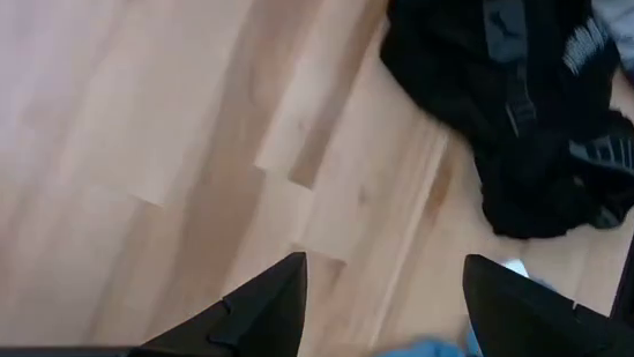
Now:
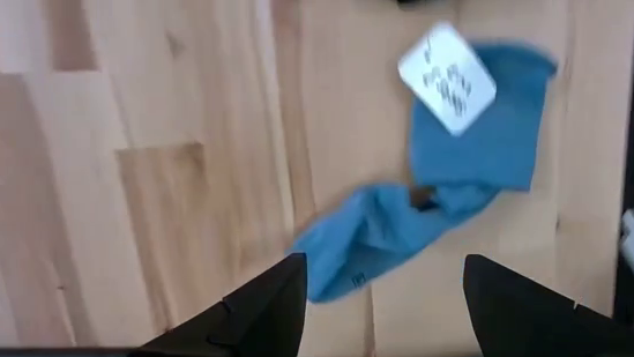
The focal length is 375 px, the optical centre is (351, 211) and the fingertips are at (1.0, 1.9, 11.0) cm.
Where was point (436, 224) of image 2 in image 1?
out of view
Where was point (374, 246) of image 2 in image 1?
out of view
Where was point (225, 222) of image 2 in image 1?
[332, 322]
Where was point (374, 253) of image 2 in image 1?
out of view
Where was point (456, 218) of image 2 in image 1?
out of view
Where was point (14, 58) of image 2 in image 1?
[269, 161]
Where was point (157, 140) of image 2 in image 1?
[320, 249]
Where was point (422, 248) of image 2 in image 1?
out of view
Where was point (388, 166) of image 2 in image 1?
[454, 327]
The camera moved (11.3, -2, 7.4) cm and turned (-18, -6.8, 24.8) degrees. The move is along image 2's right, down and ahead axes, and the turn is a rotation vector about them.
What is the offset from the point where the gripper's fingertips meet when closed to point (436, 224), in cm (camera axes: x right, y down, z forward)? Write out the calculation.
In image 1: out of view, so can't triangulate
Depth by eye: about 23.5 cm
Right of the camera = (x - centre x) * depth / focal length = (436 - 351) * 23.5 / 375 = 5.3 cm
Down from the camera = (y - centre y) * depth / focal length = (224 - 211) * 23.5 / 375 = 0.8 cm
From the fingertips = (right, down, depth) - fingertips = (5.3, 0.8, 23.5) - (1.0, 1.9, 11.0) = (4.3, -1.1, 12.5) cm
Would the fingertips close on that exact spot? no
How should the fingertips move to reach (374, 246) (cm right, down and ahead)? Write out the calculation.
In image 1: out of view, so can't triangulate
Depth by eye: about 23.7 cm
Right of the camera = (x - centre x) * depth / focal length = (374 - 351) * 23.7 / 375 = 1.5 cm
Down from the camera = (y - centre y) * depth / focal length = (246 - 211) * 23.7 / 375 = 2.2 cm
From the fingertips = (right, down, depth) - fingertips = (1.5, 2.2, 23.7) - (1.0, 1.9, 11.0) = (0.5, 0.3, 12.7) cm
Would the fingertips close on that exact spot? no
